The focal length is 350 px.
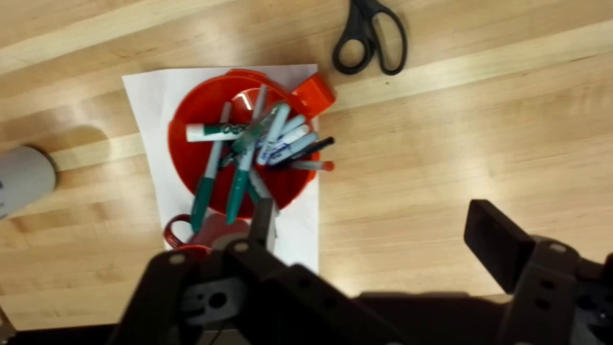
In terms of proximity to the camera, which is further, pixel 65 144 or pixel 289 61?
pixel 65 144

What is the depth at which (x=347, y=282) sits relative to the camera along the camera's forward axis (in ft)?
1.522

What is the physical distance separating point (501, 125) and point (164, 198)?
40.5 cm

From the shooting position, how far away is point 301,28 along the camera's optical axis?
353 millimetres

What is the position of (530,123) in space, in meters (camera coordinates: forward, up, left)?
(0.352, 0.050, -0.224)

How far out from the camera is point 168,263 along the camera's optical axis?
0.102m

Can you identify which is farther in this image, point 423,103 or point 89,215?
point 89,215

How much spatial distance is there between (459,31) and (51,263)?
64.0 cm

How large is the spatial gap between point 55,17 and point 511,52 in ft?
1.556

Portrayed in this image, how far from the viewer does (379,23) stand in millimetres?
338

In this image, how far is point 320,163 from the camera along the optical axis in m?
0.314

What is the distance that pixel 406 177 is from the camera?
0.396 metres

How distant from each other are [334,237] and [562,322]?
368 millimetres

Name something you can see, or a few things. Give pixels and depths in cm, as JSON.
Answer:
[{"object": "cup", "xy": [197, 108], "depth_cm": 34.5}, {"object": "plate", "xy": [217, 172], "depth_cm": 36.9}]

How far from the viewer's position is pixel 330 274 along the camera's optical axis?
463 mm

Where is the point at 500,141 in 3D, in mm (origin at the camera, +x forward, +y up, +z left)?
(364, 34, -199)

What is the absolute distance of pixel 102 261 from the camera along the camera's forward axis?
523mm

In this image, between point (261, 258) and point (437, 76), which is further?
point (437, 76)
